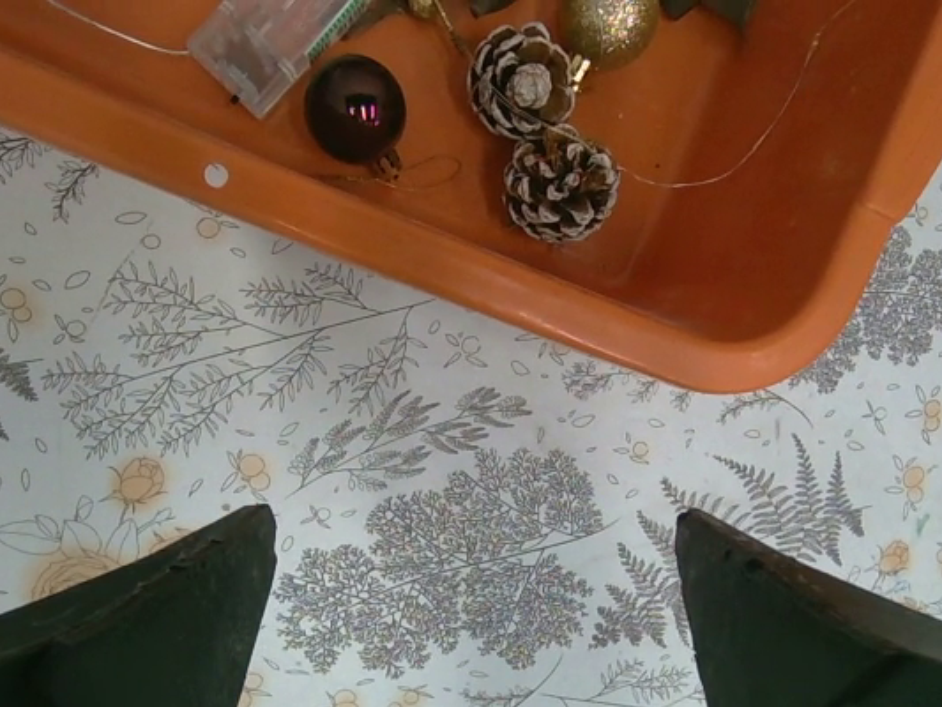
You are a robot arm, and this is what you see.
fingertip distance (the gold ball seen at x=608, y=34) = 20.6 centimeters
the dark ball seen at x=354, y=98 left/right from fingers = left 4.3 centimeters
the tray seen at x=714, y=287 offset from the fingertips along pointing direction = 12.5 centimeters
the tray left/right of gripper = right
the dark ball seen at x=354, y=98 forward distance from tips along the gripper's axis = 16.3 centimeters
camera depth of the frosted pine cone seen at x=561, y=181 = 25.5 centimeters
